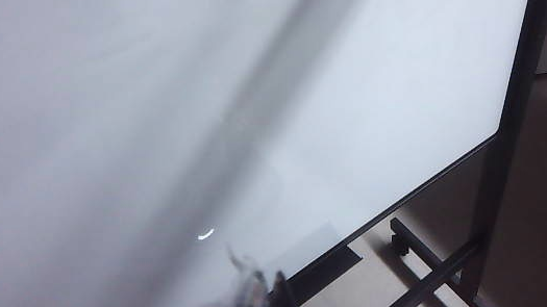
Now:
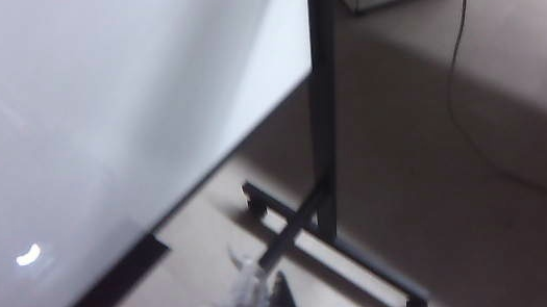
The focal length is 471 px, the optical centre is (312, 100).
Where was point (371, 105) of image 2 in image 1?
[531, 173]
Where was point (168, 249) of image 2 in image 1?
[361, 259]
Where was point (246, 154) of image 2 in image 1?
hidden
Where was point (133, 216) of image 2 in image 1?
[340, 226]
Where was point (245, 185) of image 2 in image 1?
[394, 222]
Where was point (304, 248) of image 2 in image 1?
[442, 298]
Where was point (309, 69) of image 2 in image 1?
[495, 133]
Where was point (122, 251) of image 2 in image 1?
[325, 251]
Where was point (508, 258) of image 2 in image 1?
out of view
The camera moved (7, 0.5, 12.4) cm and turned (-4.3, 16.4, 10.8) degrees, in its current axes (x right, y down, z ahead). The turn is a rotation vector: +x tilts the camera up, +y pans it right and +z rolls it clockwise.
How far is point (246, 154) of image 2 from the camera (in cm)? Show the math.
In image 1: hidden, so can't triangulate
Depth by eye ≈ 142.8 cm
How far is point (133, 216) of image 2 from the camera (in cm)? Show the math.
In image 1: (340, 226)
Lens distortion: small
Without the rotation = (340, 226) rotated by (4.3, -16.4, -10.8) degrees = (225, 196)
Shift in x = 225 - 133 = 92 px
Pixels from centre = 225 - 312 = -87 px
Depth = (focal length * move right - pixels from centre * move ahead) / shift = (471 * 7 - (-87) * 12.4) / 92 = (3297 - (-1078.8)) / 92 = 4375.8 / 92 = 47.6 cm
